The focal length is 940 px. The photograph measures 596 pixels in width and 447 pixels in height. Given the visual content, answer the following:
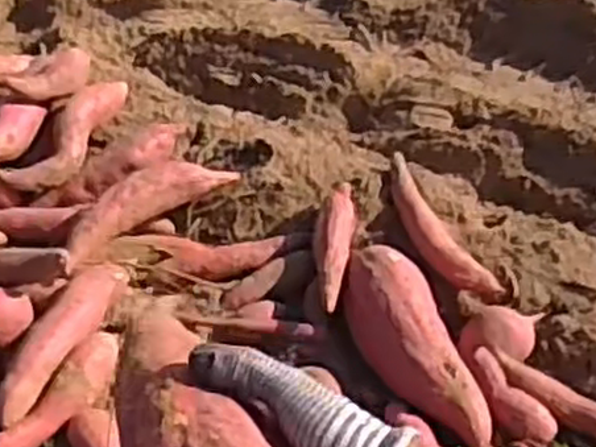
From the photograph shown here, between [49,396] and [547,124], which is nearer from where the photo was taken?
[49,396]

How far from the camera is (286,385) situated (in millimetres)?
460

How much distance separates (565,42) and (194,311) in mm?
834

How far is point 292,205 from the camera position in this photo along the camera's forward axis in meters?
1.24

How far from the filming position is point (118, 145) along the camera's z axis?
1294 mm

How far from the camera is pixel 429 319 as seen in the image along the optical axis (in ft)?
3.43

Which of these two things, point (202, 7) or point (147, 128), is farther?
point (202, 7)

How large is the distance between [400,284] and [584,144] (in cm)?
42.2

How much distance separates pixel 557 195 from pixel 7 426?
2.608ft

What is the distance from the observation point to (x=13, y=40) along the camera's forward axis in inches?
65.15

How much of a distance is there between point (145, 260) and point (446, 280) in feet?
1.24

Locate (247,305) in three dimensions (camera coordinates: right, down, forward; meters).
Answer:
(-0.061, 0.098, 1.132)

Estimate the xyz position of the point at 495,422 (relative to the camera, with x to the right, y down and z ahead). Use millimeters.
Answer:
(209, 211, 1002)

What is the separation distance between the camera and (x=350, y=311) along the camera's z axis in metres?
1.09

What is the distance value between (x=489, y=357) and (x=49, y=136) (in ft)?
2.22

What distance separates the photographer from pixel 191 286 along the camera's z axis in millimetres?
1155

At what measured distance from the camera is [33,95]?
1268 millimetres

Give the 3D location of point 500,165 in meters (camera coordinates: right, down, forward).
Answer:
(0.290, -0.083, 1.350)

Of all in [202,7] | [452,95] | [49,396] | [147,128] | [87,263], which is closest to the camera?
[49,396]

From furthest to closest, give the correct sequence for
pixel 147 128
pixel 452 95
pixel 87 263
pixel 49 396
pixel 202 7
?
pixel 202 7
pixel 452 95
pixel 147 128
pixel 87 263
pixel 49 396

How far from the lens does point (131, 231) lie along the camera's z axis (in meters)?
1.19

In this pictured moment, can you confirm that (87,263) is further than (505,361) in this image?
Yes

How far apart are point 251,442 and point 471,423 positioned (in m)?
0.59
